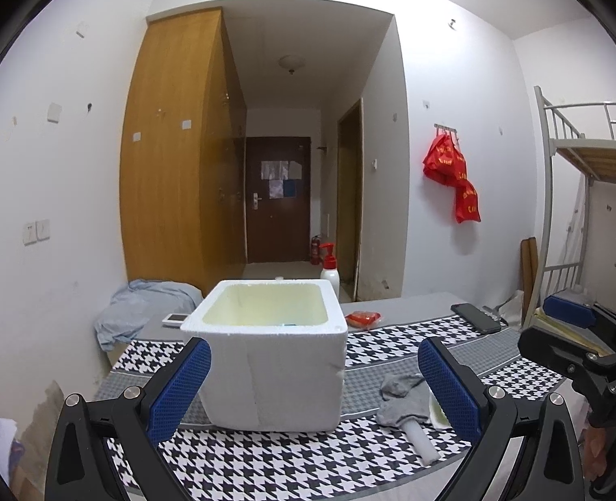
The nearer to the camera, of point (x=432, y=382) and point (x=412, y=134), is point (x=432, y=382).
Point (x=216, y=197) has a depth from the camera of 1.9 m.
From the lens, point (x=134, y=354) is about 0.4 m away.
